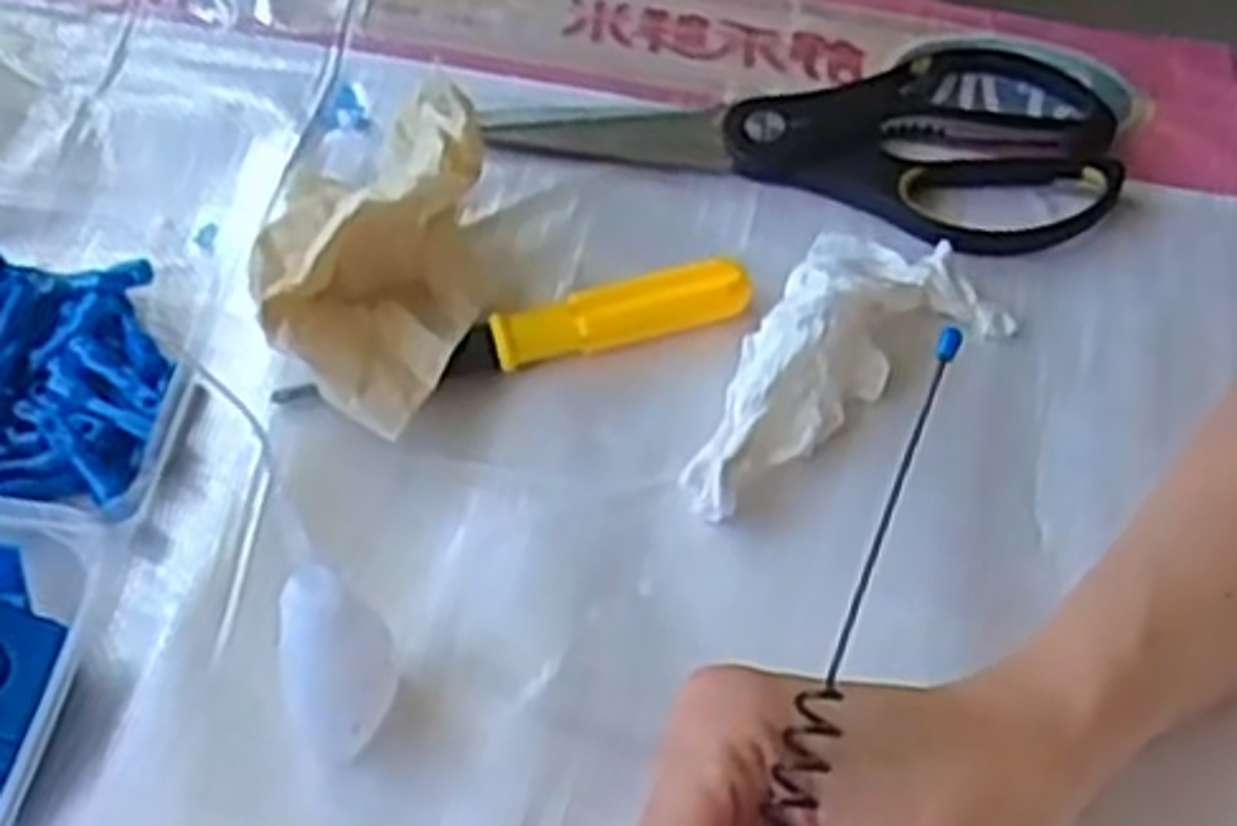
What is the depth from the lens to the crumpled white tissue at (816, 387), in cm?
46.6
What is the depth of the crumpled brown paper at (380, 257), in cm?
46.1
